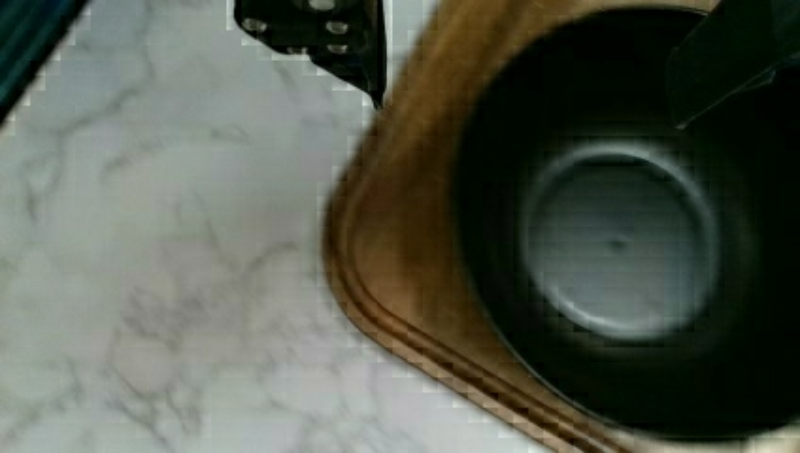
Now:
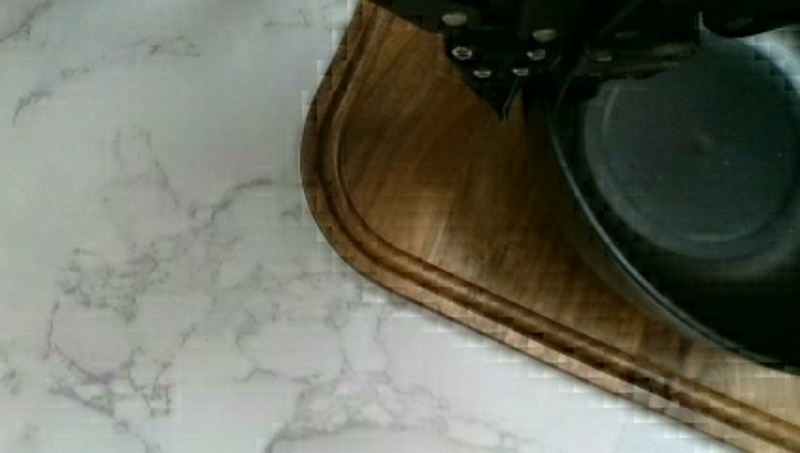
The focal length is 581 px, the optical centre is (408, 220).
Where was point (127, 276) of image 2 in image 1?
[176, 314]
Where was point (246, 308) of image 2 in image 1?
[267, 350]
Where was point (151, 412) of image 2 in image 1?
[184, 430]
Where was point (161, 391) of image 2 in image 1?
[194, 413]
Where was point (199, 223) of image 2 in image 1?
[236, 276]
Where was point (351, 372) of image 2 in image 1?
[347, 413]
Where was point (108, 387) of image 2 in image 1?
[152, 406]
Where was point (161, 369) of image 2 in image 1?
[195, 394]
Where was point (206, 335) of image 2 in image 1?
[233, 369]
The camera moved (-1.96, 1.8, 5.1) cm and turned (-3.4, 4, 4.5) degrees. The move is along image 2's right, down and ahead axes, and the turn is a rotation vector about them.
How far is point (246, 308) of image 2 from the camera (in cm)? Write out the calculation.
Match in image 1: (267, 350)
Lens distortion: small
Corrected for the turn = (267, 350) rotated by (3.4, -4, -4.5) degrees = (235, 329)
Shift in y = 329 - 308 = 21 px
Pixels from centre = 329 - 220 = 109 px
Depth = (focal length * move down - pixels from centre * move ahead) / shift = (581 * 1.8 - 109 * 5.1) / 21 = (1045.8 - 555.9) / 21 = 489.9 / 21 = 23.3 cm
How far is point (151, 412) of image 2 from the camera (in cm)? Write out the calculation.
Match in image 1: (184, 430)
Lens distortion: small
Corrected for the turn = (184, 430) rotated by (3.4, -4, -4.5) degrees = (157, 416)
Shift in x = 157 - 151 = 6 px, too small to triangulate
Depth ~ 23.2 cm
